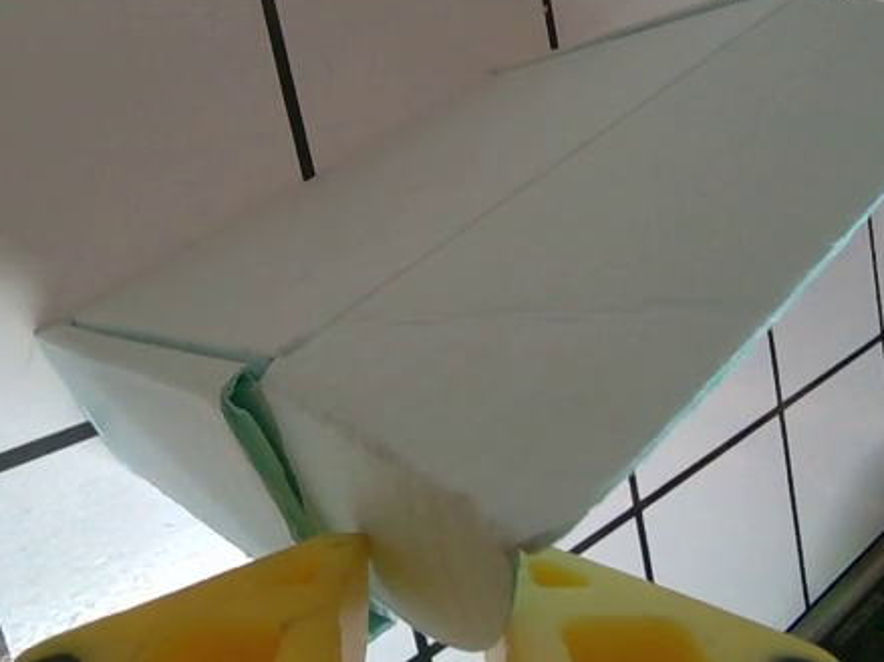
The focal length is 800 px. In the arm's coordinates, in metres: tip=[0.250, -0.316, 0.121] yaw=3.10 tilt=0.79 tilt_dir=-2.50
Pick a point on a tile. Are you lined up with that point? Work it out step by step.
Tile: pixel (75, 125)
Spot straight below the gripper: (425, 572)
Offset right in the picture ~ -0.011 m
Offset up in the picture ~ 0.069 m
Picture right, in the arm's axes = (cos(yaw), sin(yaw)) = (cos(3.10), sin(3.10)) = (-0.999, 0.042)
Picture up, in the arm's axes = (-sin(yaw), cos(yaw)) = (-0.042, -0.999)
Move = offset right * picture right + offset up * picture up = -0.011 * (-0.999, 0.042) + 0.069 * (-0.042, -0.999) = (0.008, -0.069) m
New position = tip + move = (0.250, -0.316) + (0.008, -0.069) = (0.258, -0.385) m
Length of the move = sqrt(0.008**2 + (-0.069)**2) = 0.069 m
Lined up (within 0.02 m)? 0.069 >= 0.02, so no
